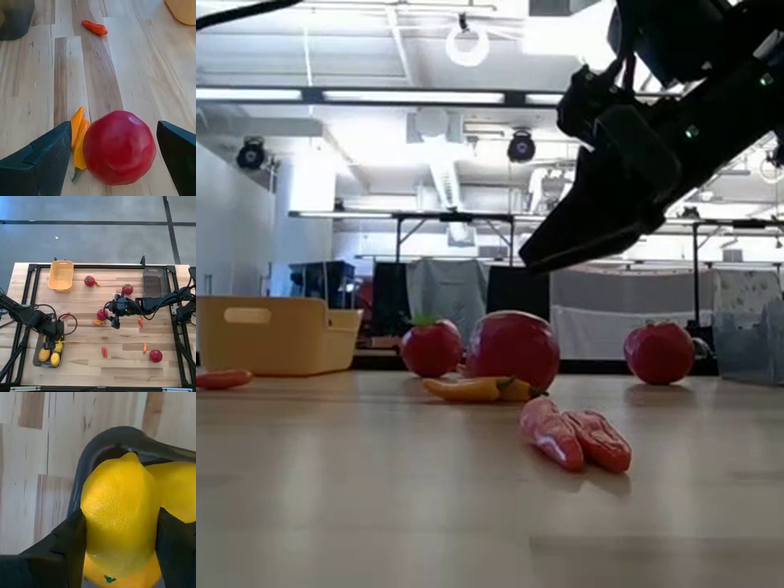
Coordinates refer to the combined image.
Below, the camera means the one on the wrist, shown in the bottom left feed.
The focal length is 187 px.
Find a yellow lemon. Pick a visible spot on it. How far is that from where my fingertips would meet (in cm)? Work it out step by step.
Where the fingertips would meet: pixel (119, 518), depth ≈ 11.0 cm
Yellow lemon: pixel (118, 514), depth ≈ 9.2 cm
Ahead = object depth - fingertip depth = 9.2 - 11.0 = -1.8 cm
Right of the fingertips ≈ -0.2 cm
Down from the fingertips ≈ -0.5 cm
Total distance = √(ahead² + right² + down²) = √((-1.8)² + (-0.2)² + (-0.5)²) = 1.9 cm
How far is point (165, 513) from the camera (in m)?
0.096
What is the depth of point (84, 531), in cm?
9.3
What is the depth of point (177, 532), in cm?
7.4
